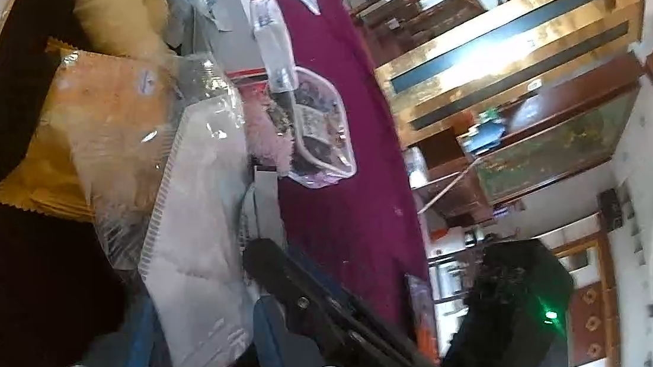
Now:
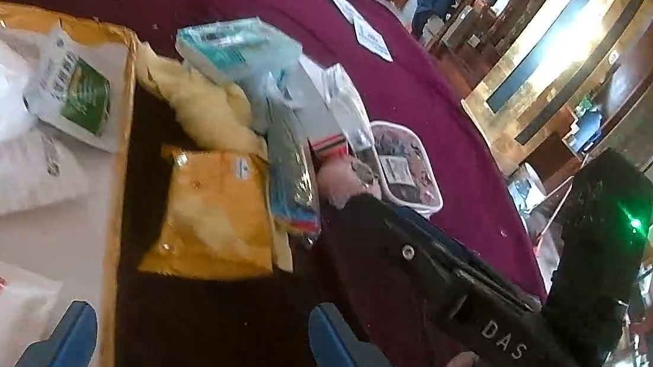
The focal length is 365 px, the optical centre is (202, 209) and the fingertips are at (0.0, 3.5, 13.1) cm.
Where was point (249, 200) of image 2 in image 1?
[147, 122]
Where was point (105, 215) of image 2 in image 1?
out of view
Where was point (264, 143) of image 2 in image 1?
[176, 59]
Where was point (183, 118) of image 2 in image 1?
[83, 10]
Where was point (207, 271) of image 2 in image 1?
[78, 209]
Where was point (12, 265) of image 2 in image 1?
out of view
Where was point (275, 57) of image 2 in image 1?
out of view
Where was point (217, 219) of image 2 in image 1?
[102, 141]
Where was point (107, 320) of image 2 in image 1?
out of view
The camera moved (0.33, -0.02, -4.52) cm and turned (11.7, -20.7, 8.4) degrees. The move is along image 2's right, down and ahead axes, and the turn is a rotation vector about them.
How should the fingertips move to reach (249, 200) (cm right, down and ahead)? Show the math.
Same point in image 1: (147, 122)
Lens distortion: too large to triangulate
Estimated depth ≈ 18.9 cm
Right of the camera = (x − centre x) × depth / focal length = (249 − 202) × 18.9 / 365 = 2.4 cm
Down from the camera = (y − centre y) × depth / focal length = (200 − 209) × 18.9 / 365 = -0.5 cm
From the fingertips = (right, down, depth) − fingertips = (2.4, -0.5, 18.9) − (0.0, 3.5, 13.1) = (2.4, -4.0, 5.8) cm
Between the fingers? no
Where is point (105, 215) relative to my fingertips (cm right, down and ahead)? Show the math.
Same point in image 1: out of view, so can't triangulate
Estimated depth ≈ 18.4 cm
Right of the camera = (x − centre x) × depth / focal length = (105 − 202) × 18.4 / 365 = -4.9 cm
Down from the camera = (y − centre y) × depth / focal length = (215 − 209) × 18.4 / 365 = 0.3 cm
From the fingertips = (right, down, depth) − fingertips = (-4.9, 0.3, 18.4) − (0.0, 3.5, 13.1) = (-4.9, -3.2, 5.3) cm
Between the fingers? no
